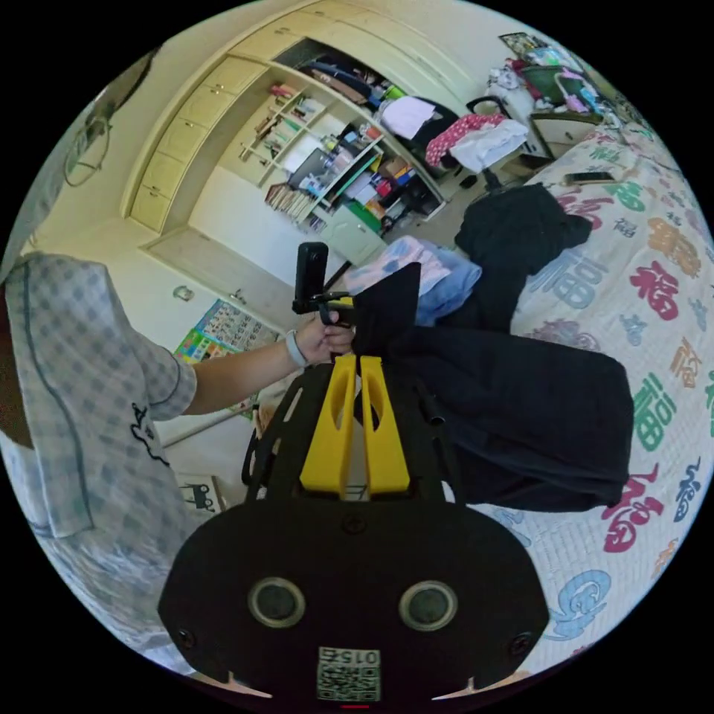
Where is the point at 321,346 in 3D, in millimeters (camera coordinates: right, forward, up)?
(-58, 319, 26)

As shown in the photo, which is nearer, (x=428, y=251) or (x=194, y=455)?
(x=428, y=251)

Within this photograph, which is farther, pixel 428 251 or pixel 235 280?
pixel 235 280

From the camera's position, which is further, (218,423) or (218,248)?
(218,248)

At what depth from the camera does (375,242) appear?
1.76 m

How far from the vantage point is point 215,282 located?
5.248ft

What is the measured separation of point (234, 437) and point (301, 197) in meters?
1.89

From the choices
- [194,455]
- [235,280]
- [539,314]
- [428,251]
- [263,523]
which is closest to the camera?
[263,523]

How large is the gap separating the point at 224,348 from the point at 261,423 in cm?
78.7

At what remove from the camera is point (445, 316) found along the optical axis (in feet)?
1.27

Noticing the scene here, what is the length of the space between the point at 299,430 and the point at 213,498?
4.157 feet

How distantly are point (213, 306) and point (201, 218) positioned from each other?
1.28m

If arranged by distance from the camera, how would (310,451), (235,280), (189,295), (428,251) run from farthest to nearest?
(235,280), (189,295), (428,251), (310,451)

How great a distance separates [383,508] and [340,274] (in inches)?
103.26

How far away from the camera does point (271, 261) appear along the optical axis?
215.6 centimetres

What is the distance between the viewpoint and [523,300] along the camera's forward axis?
1.039ft

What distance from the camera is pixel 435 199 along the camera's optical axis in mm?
1432

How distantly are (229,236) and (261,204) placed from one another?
1.696ft

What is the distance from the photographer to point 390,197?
65.28 inches

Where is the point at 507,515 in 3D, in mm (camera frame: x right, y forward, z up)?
(204, 201, -209)

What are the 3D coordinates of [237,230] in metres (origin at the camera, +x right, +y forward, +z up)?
(-1.346, 1.828, 1.474)

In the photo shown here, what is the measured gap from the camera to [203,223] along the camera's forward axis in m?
1.67

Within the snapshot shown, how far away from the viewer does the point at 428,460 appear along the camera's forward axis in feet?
0.22
